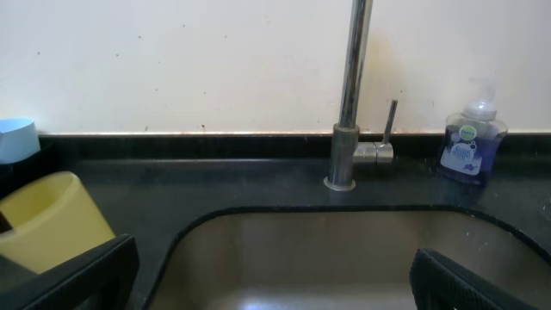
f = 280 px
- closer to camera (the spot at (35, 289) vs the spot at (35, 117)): the spot at (35, 289)
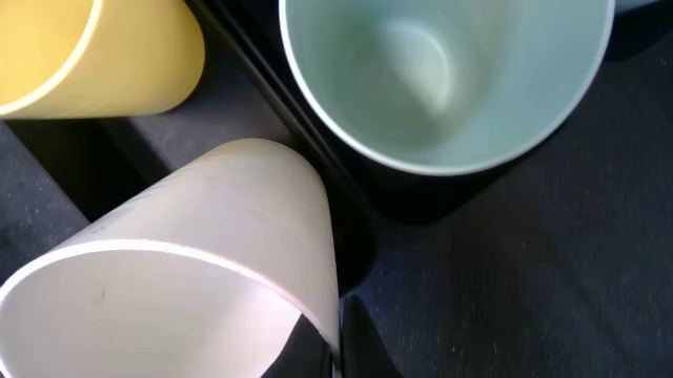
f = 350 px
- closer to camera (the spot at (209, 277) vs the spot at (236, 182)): the spot at (236, 182)
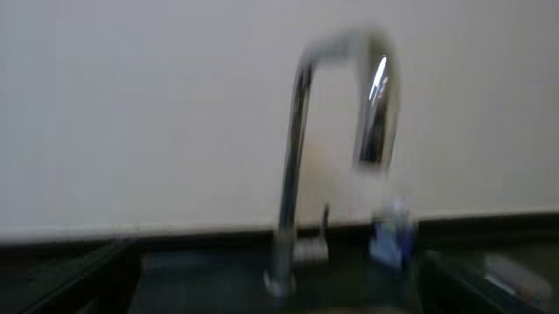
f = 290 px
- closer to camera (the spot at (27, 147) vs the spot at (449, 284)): the spot at (449, 284)
